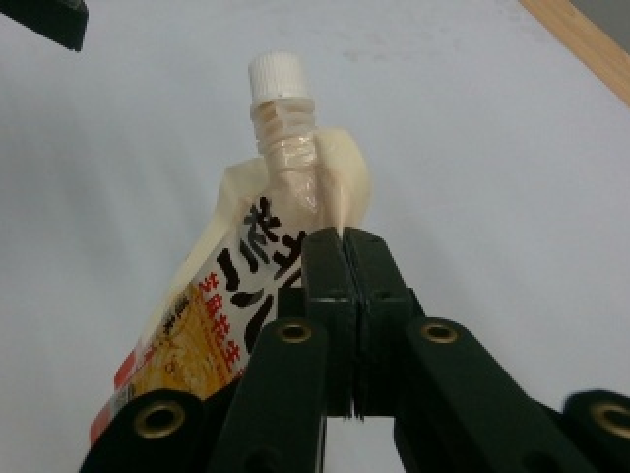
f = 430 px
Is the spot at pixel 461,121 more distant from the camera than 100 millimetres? yes
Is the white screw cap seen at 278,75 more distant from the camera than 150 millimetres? no
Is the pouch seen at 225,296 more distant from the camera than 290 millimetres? no
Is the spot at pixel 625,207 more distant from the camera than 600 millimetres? no
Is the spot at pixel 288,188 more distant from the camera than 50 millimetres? yes
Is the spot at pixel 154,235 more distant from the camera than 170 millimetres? yes
